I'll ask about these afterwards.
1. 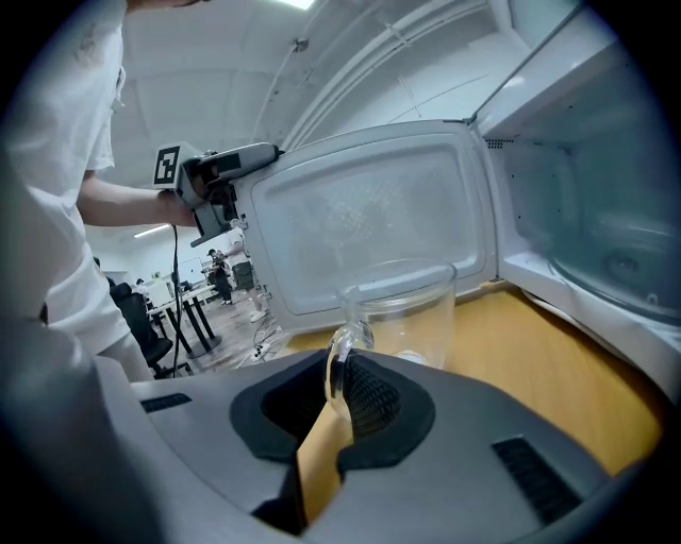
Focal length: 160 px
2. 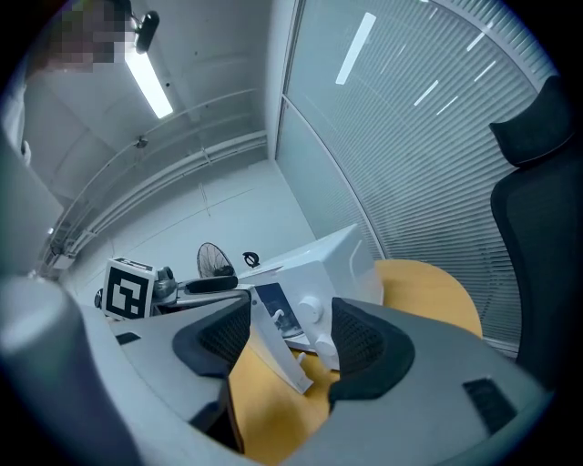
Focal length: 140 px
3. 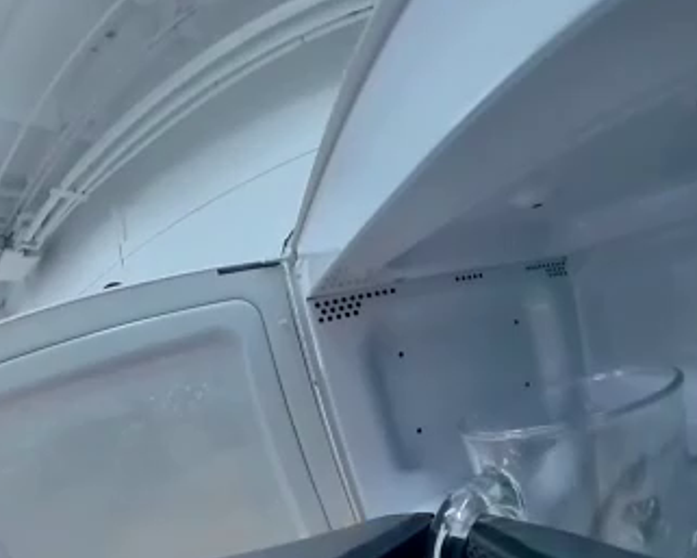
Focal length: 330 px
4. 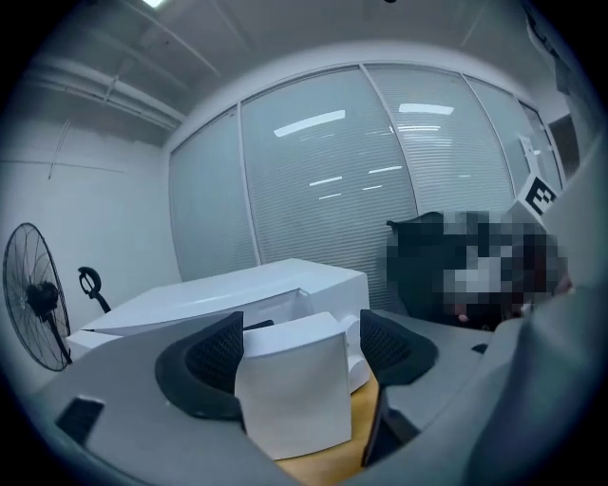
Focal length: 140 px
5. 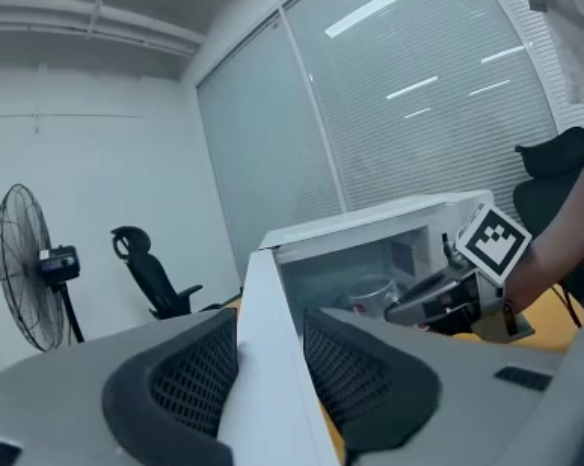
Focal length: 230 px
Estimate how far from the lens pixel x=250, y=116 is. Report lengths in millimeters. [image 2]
2100

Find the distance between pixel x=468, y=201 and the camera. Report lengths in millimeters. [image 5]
349

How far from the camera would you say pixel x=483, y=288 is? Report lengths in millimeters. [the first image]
191

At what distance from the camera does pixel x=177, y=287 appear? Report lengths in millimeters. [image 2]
162

